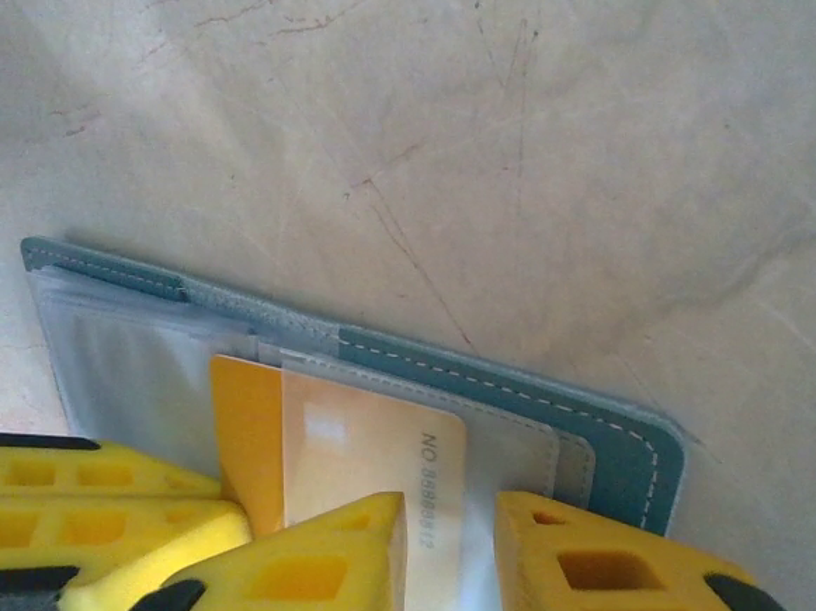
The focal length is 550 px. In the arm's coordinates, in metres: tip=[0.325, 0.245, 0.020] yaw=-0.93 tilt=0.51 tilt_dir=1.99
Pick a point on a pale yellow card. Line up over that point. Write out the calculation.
Pale yellow card: at (357, 444)
Spot straight below the gripper: (462, 507)
Offset right in the image ≈ -0.020 m
Offset up in the image ≈ 0.008 m
Image right, in the arm's axes = (cos(yaw), sin(yaw)) = (cos(-0.93), sin(-0.93)) = (0.598, -0.802)
Image up, in the arm's axes = (-sin(yaw), cos(yaw)) = (0.802, 0.598)
Move = offset right × image right + offset up × image up = -0.020 × (0.598, -0.802) + 0.008 × (0.802, 0.598) = (-0.006, 0.021) m
Goal = tip + move = (0.325, 0.245) + (-0.006, 0.021) = (0.319, 0.266) m
Length of the move = √((-0.006)² + 0.021²) = 0.022 m
Lined up before moving (within 0.02 m)? 0.022 ≥ 0.02, so no
